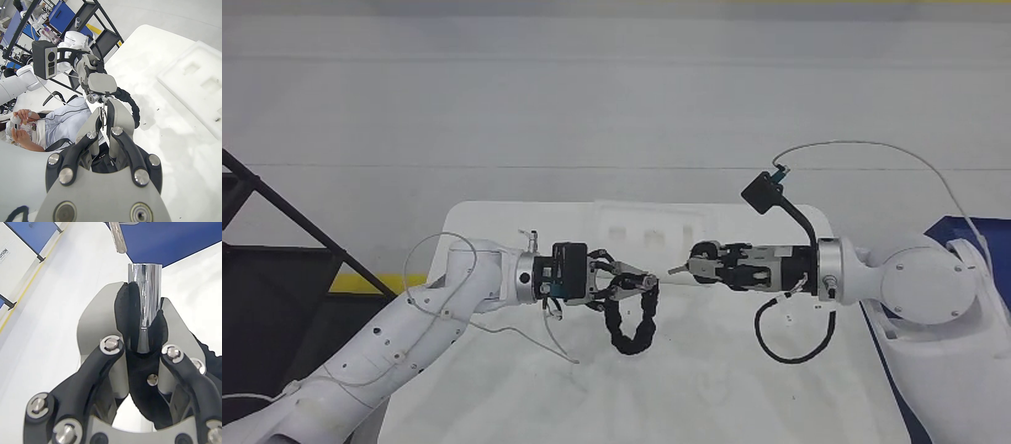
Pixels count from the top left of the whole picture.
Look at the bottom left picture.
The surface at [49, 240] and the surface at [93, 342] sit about 553 centimetres from each other.
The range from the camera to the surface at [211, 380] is 8 centimetres.
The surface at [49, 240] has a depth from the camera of 490 centimetres.
